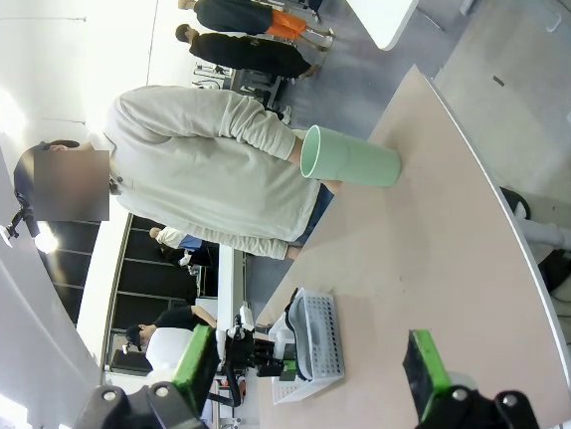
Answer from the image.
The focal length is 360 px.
(1) What's the distance from my viewpoint to the cup near column 349, row 157? Round it. Spell it out.
Solution: fifty-six centimetres
(2) whether the spot at column 66, row 326 is farther from the viewer than the spot at column 369, row 147
Solution: yes
(3) Give me the range from the camera to the spot at column 63, row 285. Round it. Spell it out.
Solution: five hundred twenty-seven centimetres
(4) Depth reading at the spot at column 350, row 85? Round it. Spell it out.
Solution: three hundred centimetres
(5) camera-to-spot at column 112, row 354 minus camera-to-spot at column 232, row 266? Round it. Spell it out.
Solution: three hundred twenty-seven centimetres
(6) From this vantage point, how far off is the spot at column 33, row 28? Round it. Spell it out.
Solution: three hundred fifty-five centimetres
